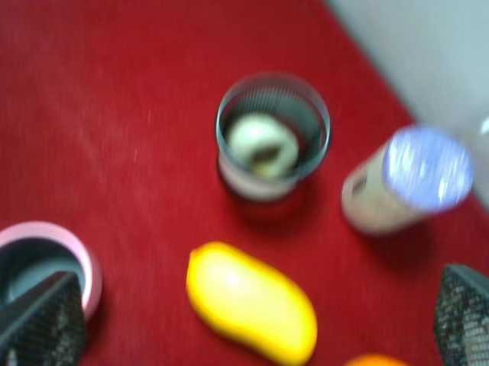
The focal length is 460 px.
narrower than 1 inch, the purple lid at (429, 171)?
no
